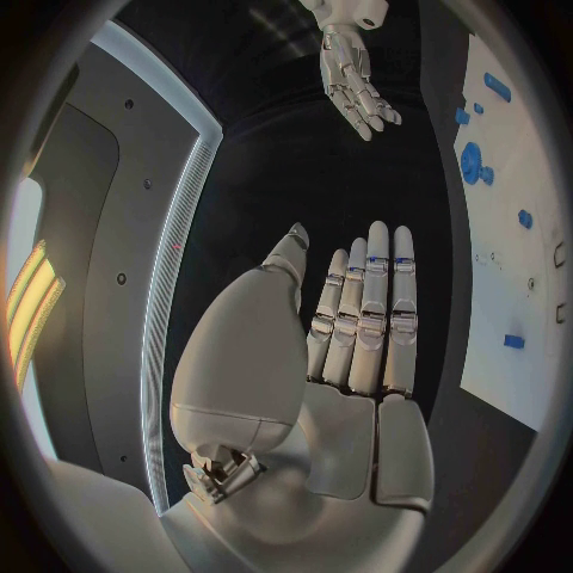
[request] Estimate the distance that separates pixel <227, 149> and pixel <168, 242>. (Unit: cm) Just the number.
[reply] 82.2
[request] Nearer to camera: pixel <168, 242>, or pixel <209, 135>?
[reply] pixel <168, 242>
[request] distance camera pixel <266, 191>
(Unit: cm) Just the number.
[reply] 82.8
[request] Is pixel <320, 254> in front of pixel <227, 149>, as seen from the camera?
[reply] yes
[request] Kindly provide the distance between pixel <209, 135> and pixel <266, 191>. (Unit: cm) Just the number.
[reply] 110.6
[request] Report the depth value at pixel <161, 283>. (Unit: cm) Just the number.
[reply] 101.9
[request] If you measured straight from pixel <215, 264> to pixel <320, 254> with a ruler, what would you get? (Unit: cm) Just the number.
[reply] 63.8
